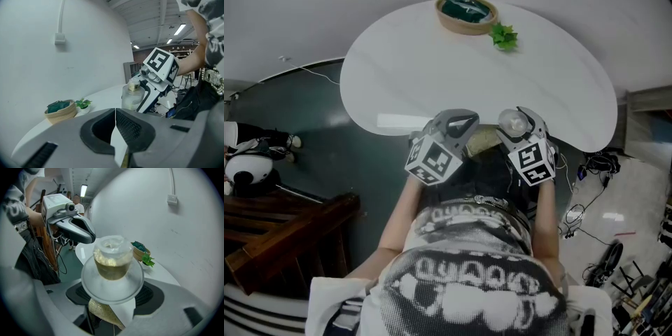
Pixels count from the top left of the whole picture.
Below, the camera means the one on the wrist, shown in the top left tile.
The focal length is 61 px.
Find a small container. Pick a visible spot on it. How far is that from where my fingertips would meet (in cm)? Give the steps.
Where the fingertips would meet: at (118, 104), depth: about 11.0 cm
Small container: at (132, 96), depth: about 15.4 cm
Forward = object depth - fingertip depth = 15.4 - 11.0 = 4.4 cm
Right of the fingertips: about 4.1 cm
Down from the fingertips: about -0.1 cm
Straight-line distance = sqrt(forward^2 + right^2 + down^2) = sqrt(4.4^2 + 4.1^2 + (-0.1)^2) = 6.0 cm
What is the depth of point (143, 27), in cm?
240.2
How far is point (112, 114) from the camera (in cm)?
9.3
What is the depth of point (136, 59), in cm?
486.7
